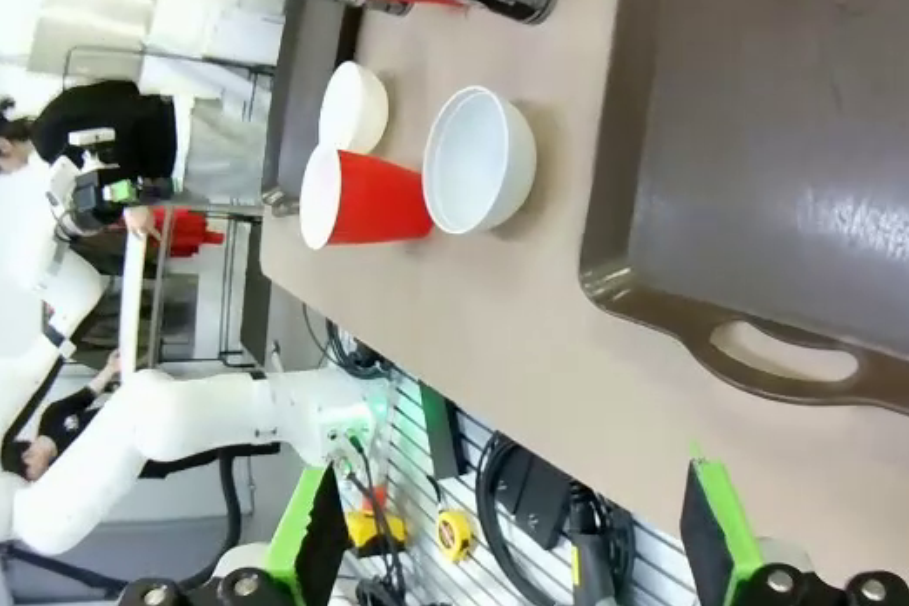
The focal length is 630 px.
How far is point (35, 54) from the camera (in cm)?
276.1
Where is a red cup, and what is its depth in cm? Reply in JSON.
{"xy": [357, 197], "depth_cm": 52.4}
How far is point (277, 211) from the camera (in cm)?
91.1
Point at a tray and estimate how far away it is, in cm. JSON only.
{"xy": [826, 157], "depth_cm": 28.4}
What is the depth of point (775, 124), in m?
0.308
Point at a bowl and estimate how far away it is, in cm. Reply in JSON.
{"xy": [481, 150], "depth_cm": 49.4}
